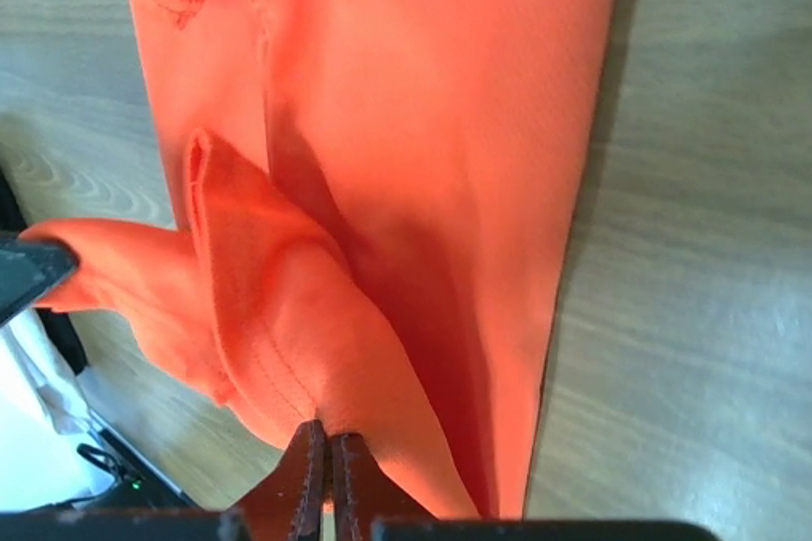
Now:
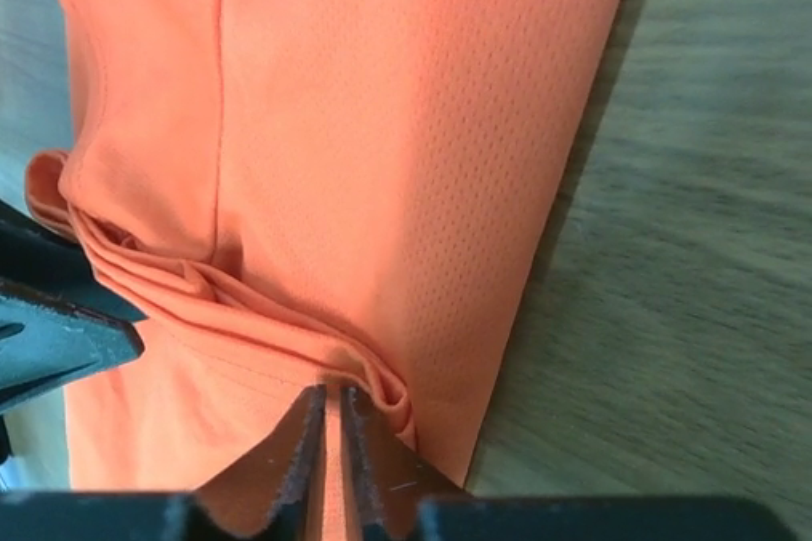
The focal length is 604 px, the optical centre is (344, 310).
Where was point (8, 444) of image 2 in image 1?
[83, 350]
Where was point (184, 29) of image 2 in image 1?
out of view
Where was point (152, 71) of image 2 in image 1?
out of view
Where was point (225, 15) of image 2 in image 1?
out of view
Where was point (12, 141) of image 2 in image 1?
out of view
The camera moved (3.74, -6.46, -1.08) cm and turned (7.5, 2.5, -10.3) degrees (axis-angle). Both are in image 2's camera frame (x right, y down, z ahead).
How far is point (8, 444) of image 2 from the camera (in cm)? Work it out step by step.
Match in image 1: (83, 350)
Lens distortion: too large to triangulate
Depth ≈ 56.1 cm
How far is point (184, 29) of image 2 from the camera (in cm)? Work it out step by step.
Match in image 1: out of view, so can't triangulate
Depth ≈ 17.9 cm
